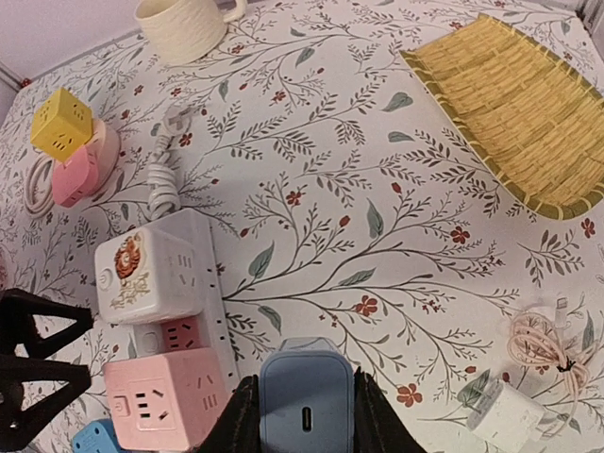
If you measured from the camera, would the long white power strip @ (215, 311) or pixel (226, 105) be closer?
The long white power strip @ (215, 311).
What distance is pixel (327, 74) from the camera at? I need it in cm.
That's 30.1 cm.
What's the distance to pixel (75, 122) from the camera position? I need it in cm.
Around 29.5 cm.
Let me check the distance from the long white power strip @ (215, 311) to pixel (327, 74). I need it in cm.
Around 24.7 cm.
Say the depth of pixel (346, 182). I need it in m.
That's 0.262 m.
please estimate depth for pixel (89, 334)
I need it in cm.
The camera is 27.6 cm from pixel (89, 334).
